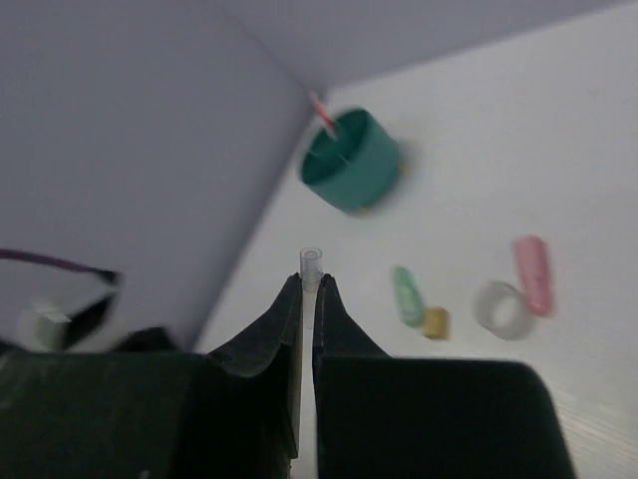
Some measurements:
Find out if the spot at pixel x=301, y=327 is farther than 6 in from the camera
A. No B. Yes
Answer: A.
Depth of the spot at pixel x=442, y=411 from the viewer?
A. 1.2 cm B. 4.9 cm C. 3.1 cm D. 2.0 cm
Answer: C.
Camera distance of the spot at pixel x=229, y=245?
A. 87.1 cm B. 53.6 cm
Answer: A.
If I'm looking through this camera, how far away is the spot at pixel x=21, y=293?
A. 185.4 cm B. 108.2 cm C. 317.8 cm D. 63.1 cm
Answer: D.
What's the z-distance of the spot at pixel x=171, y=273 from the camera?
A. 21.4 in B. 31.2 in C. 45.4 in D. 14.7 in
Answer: B.
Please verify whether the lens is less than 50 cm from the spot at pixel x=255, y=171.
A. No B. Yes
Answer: A.
